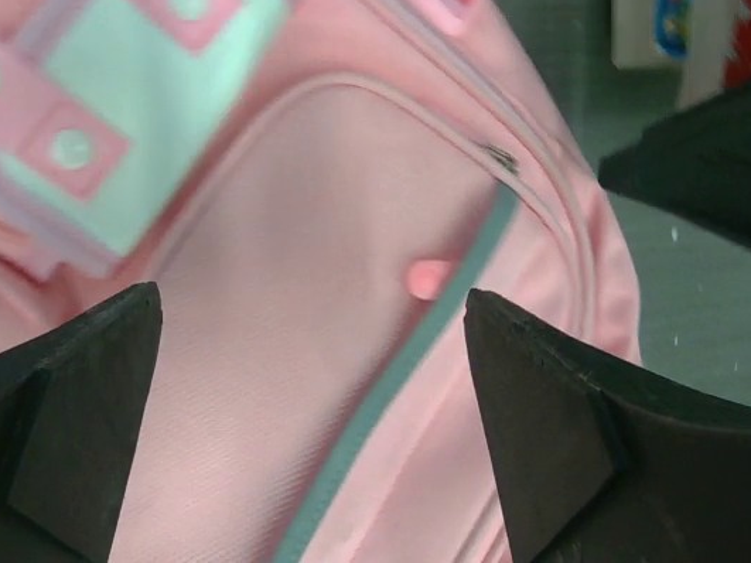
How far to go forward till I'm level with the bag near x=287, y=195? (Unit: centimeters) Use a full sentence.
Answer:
The remaining forward travel before the fingers are even with the bag near x=287, y=195 is 6.7 cm.
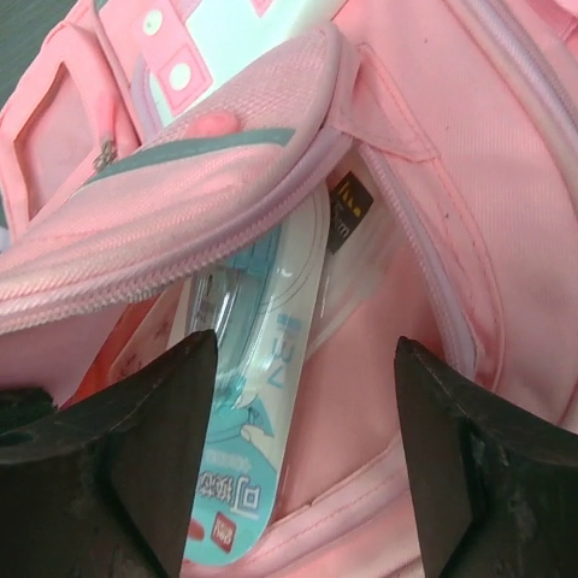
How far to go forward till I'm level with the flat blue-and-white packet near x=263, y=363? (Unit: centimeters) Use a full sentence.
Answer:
The remaining forward travel before the fingers are even with the flat blue-and-white packet near x=263, y=363 is 2.0 cm.
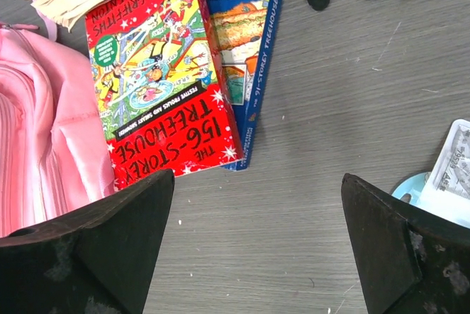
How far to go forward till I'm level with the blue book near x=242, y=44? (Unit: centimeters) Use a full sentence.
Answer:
The remaining forward travel before the fingers are even with the blue book near x=242, y=44 is 17.5 cm.
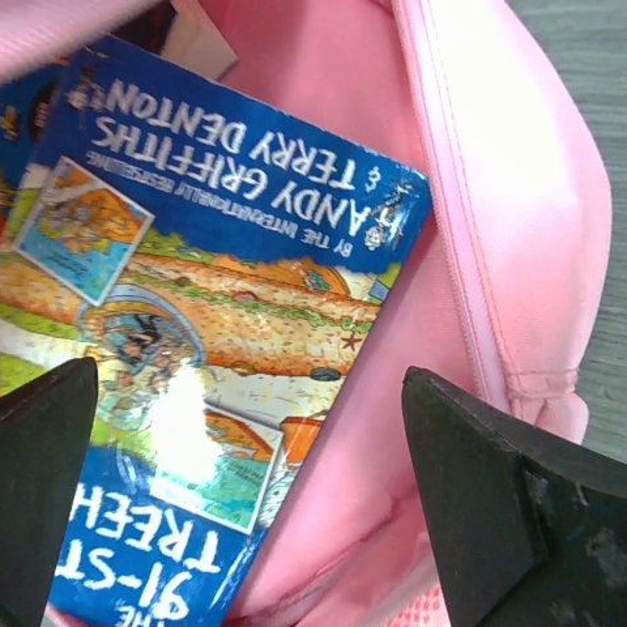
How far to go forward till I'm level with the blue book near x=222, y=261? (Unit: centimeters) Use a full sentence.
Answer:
The remaining forward travel before the fingers are even with the blue book near x=222, y=261 is 4.6 cm.
